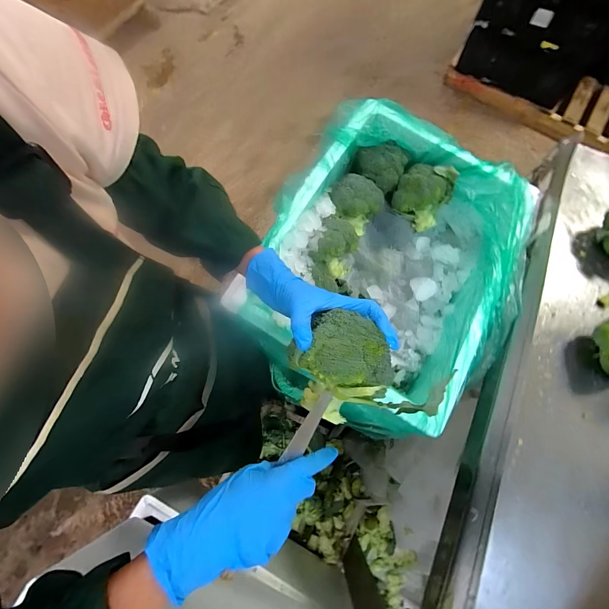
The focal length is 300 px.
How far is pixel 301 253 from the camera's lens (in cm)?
57.4

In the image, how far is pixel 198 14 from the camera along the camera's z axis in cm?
175.0

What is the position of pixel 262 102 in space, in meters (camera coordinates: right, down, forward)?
(-0.231, -1.155, 1.805)

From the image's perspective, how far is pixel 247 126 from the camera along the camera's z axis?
68.52 inches

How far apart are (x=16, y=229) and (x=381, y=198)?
0.576 meters

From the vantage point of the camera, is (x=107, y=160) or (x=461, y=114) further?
(x=461, y=114)

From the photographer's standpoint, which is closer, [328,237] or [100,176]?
[100,176]

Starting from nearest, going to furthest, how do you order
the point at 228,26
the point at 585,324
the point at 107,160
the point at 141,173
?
the point at 107,160 → the point at 141,173 → the point at 585,324 → the point at 228,26

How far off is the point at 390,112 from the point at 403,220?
0.218 m

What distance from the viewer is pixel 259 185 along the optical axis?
5.360 ft

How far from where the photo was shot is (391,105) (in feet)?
2.102

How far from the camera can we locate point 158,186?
33.1 centimetres

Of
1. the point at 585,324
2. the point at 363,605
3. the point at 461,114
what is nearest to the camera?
the point at 585,324

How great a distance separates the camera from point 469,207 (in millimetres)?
666

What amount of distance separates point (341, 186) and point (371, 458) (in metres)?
0.773

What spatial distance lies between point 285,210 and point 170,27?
75.44 inches

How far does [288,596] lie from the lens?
0.587 m

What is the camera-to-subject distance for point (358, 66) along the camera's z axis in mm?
1792

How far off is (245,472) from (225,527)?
4.4cm

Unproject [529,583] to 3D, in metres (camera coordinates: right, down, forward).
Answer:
(0.311, 0.386, 0.391)

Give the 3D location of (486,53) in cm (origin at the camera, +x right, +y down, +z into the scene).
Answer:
(80.7, -110.3, 136.0)

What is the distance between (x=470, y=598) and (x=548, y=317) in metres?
0.428

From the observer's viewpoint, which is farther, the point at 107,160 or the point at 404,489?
the point at 404,489
